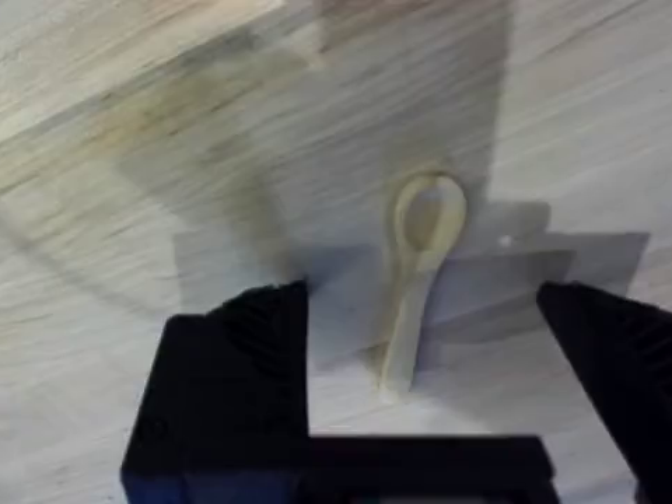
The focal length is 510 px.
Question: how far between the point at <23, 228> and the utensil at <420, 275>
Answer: 0.153m

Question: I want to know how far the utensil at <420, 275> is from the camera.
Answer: 0.205m

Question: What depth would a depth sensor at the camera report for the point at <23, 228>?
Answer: 0.185m

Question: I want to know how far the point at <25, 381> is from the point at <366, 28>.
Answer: 0.206m

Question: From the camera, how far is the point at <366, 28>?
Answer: 0.159m

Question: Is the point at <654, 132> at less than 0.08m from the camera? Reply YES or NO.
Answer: NO

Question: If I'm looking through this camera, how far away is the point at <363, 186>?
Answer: 0.185m

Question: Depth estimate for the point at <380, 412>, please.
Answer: 0.245m

